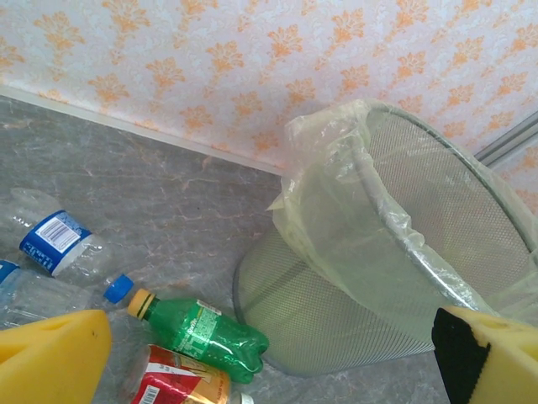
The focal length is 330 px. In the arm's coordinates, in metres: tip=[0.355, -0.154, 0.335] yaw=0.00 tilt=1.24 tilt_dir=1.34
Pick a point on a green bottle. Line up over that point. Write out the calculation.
Green bottle: pixel (206, 332)
Going straight down, the gripper lands: below the picture
Error right in the picture ~ 0.082 m
Error up in the picture ~ 0.093 m
Picture right, in the arm's axes = (cos(yaw), sin(yaw)) = (cos(0.00), sin(0.00)) = (1.000, 0.000)
Picture up, in the arm's axes = (-sin(yaw), cos(yaw)) = (0.000, 1.000)
Move = error right * picture right + error up * picture up = 0.082 * (1.000, 0.000) + 0.093 * (0.000, 1.000) = (0.082, 0.093) m
New position = tip + move = (0.355, -0.154) + (0.082, 0.093) = (0.437, -0.061) m
Length of the move = sqrt(0.082**2 + 0.093**2) = 0.124 m
Lined up before the move (within 0.02 m)? 0.124 >= 0.02, so no
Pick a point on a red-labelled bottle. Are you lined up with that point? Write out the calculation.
Red-labelled bottle: pixel (181, 383)
Going straight down, the gripper lands: below the picture
Error right in the picture ~ 0.062 m
Error up in the picture ~ 0.041 m
Picture right, in the arm's axes = (cos(yaw), sin(yaw)) = (cos(0.00), sin(0.00)) = (1.000, 0.000)
Picture up, in the arm's axes = (-sin(yaw), cos(yaw)) = (0.000, 1.000)
Move = error right * picture right + error up * picture up = 0.062 * (1.000, 0.000) + 0.041 * (0.000, 1.000) = (0.062, 0.041) m
New position = tip + move = (0.355, -0.154) + (0.062, 0.041) = (0.417, -0.113) m
Length of the move = sqrt(0.062**2 + 0.041**2) = 0.074 m
Lined up (within 0.02 m)? 0.074 >= 0.02, so no
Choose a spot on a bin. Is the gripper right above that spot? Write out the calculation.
Bin: pixel (337, 316)
Going straight down, the gripper lands: below the picture
Error right in the picture ~ 0.174 m
Error up in the picture ~ 0.093 m
Picture right, in the arm's axes = (cos(yaw), sin(yaw)) = (cos(0.00), sin(0.00)) = (1.000, 0.000)
Picture up, in the arm's axes = (-sin(yaw), cos(yaw)) = (0.000, 1.000)
Move = error right * picture right + error up * picture up = 0.174 * (1.000, 0.000) + 0.093 * (0.000, 1.000) = (0.174, 0.093) m
New position = tip + move = (0.355, -0.154) + (0.174, 0.093) = (0.529, -0.061) m
Length of the move = sqrt(0.174**2 + 0.093**2) = 0.197 m
Lined up (within 0.02 m)? 0.197 >= 0.02, so no
